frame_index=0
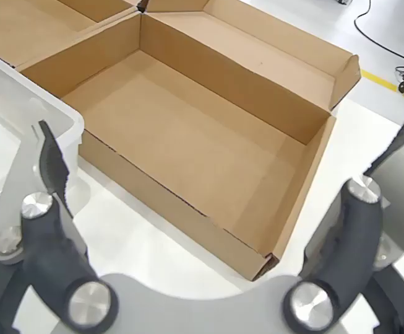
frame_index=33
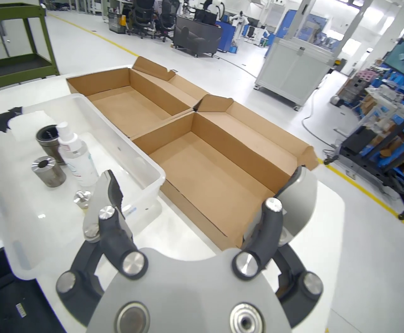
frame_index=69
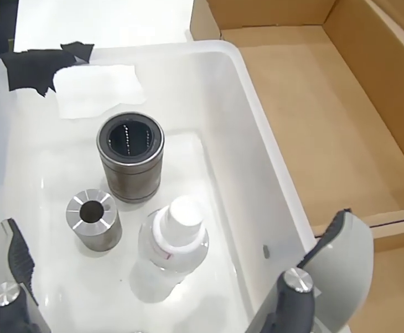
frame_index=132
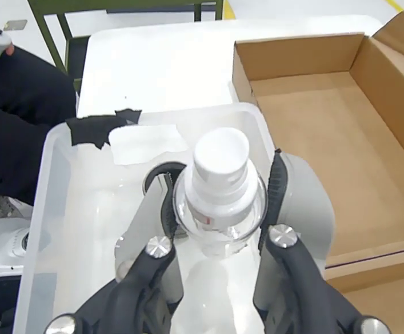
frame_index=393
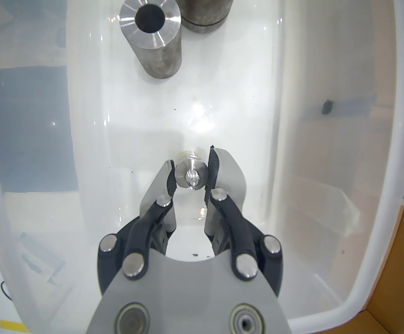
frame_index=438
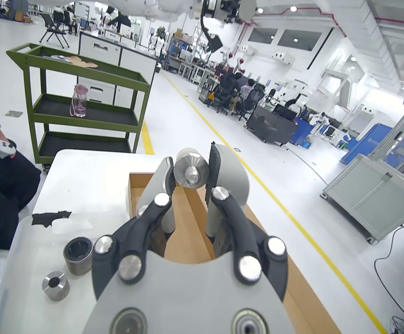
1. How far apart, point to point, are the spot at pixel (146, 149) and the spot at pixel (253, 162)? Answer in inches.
around 60.5 in
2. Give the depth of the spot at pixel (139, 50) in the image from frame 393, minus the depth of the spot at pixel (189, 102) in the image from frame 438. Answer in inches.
-139.0 in
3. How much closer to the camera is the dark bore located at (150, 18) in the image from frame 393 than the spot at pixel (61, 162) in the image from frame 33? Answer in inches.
8.6 in
